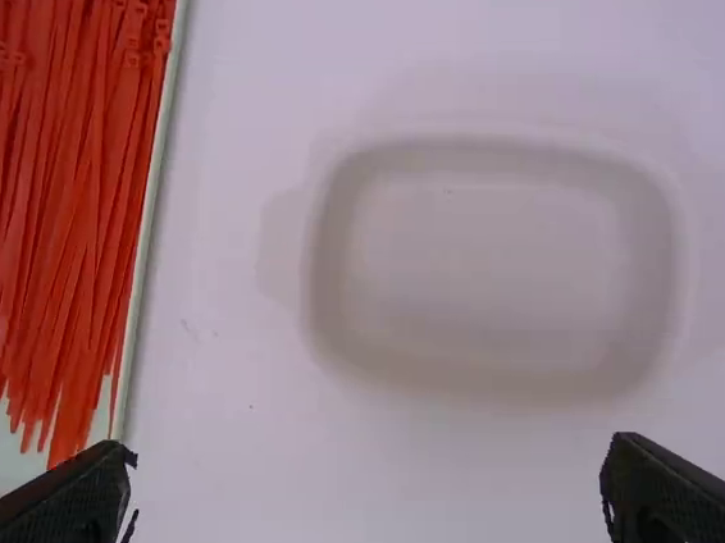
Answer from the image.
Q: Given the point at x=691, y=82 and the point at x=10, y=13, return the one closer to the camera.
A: The nearer one is the point at x=691, y=82.
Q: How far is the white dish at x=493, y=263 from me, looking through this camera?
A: Depth: 0.287 metres.
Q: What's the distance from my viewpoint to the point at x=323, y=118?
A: That's 0.305 metres.
